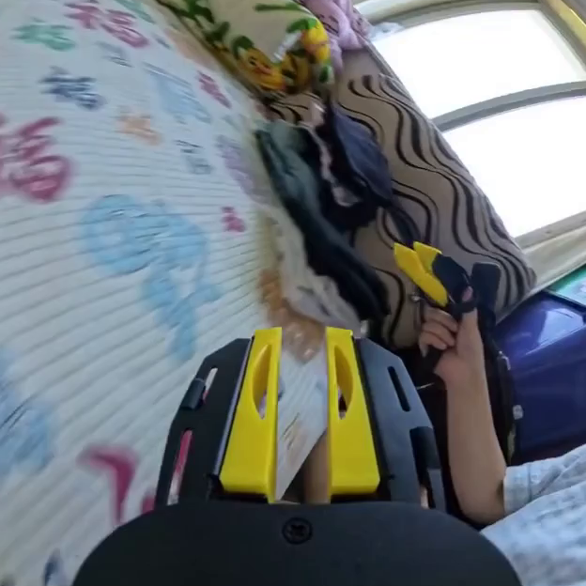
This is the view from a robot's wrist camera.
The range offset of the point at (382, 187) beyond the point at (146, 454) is 509 mm.
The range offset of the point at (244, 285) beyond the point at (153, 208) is 93 mm.
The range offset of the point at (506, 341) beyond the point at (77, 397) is 525 mm.
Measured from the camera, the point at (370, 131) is 834 mm away.
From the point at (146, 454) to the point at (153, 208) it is 239 mm.
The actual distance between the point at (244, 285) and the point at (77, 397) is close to 247 mm.
